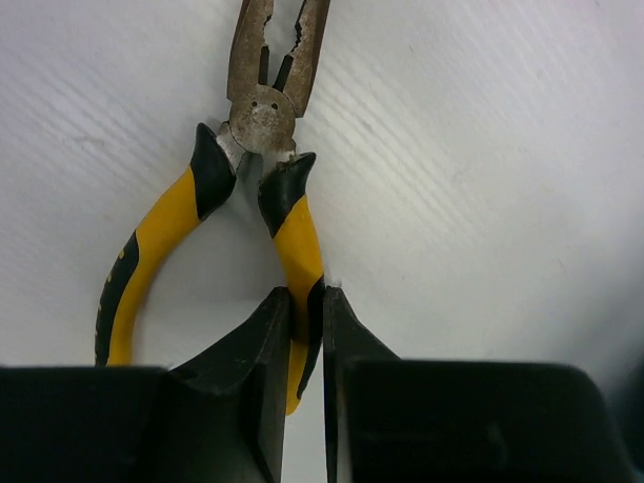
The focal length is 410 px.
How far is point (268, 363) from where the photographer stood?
3.33 inches

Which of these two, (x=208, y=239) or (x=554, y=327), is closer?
(x=208, y=239)

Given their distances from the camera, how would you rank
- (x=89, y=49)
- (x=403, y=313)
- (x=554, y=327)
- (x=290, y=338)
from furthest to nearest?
(x=554, y=327), (x=403, y=313), (x=290, y=338), (x=89, y=49)

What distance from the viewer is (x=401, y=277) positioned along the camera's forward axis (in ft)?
0.527

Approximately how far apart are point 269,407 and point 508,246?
0.406 ft

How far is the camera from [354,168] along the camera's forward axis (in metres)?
0.142

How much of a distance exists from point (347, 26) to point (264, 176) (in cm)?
5.2

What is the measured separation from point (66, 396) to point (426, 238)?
139 millimetres

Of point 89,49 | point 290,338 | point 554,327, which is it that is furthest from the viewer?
point 554,327

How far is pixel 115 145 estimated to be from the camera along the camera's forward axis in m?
0.123

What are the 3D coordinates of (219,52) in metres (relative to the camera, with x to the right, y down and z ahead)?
(-0.030, -0.055, 0.121)

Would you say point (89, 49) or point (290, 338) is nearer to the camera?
point (89, 49)

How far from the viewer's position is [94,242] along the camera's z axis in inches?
5.14

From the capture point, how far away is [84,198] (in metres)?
0.126

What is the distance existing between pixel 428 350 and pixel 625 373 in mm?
118

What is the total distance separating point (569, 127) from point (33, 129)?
181mm

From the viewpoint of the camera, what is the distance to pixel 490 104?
0.145 metres

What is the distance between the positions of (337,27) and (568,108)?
3.63 inches

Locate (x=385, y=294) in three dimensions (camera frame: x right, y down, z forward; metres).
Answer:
(0.025, 0.021, 0.162)

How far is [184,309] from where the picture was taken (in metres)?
0.145

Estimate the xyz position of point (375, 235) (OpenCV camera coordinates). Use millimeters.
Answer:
(20, -2, 152)

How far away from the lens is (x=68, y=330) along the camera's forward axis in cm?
13.9

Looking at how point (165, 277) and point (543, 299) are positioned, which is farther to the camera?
point (543, 299)
